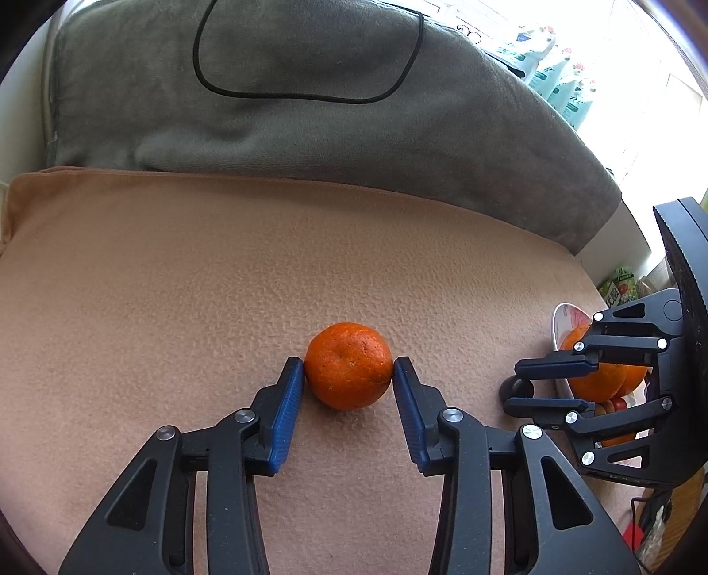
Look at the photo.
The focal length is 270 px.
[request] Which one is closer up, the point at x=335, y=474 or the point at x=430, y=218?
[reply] the point at x=335, y=474
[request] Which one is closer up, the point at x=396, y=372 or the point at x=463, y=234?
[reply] the point at x=396, y=372
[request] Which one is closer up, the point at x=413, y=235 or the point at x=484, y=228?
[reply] the point at x=413, y=235
